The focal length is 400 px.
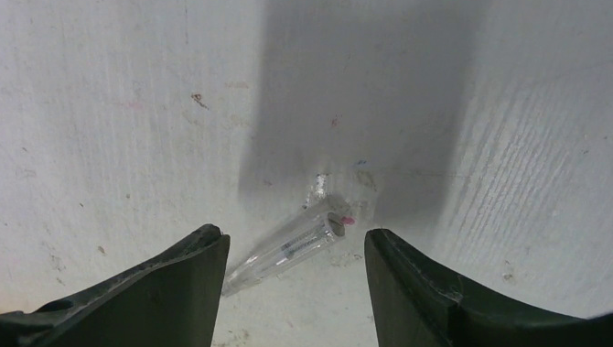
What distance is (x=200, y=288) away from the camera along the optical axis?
0.11 metres

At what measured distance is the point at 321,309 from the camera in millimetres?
183

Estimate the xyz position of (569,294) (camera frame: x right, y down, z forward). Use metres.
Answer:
(0.101, 0.046, 0.150)

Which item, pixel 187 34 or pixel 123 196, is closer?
pixel 187 34

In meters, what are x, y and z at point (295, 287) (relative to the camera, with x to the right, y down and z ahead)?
(-0.005, 0.052, 0.181)

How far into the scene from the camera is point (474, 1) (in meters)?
0.12

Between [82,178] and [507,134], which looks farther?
[82,178]

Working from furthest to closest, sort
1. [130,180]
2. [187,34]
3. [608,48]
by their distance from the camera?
1. [130,180]
2. [187,34]
3. [608,48]

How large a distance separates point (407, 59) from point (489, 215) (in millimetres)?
64

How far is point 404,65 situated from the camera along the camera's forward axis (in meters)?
0.13

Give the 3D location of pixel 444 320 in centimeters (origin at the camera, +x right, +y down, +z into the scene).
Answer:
(2.4, 2.6, 6.9)

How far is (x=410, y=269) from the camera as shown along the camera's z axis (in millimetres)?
96

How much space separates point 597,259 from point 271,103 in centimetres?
13.0

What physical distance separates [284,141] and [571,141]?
96 millimetres

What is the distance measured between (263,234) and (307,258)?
0.02 m

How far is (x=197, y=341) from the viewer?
108 mm

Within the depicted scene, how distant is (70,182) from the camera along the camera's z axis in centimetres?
18.5

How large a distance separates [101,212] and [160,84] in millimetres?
78

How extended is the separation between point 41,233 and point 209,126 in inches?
4.92

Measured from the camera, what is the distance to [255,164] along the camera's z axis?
0.16 metres

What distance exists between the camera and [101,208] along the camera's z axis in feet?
0.61

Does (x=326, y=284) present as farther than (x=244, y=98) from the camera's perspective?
Yes

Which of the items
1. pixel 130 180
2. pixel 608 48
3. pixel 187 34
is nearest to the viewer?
pixel 608 48
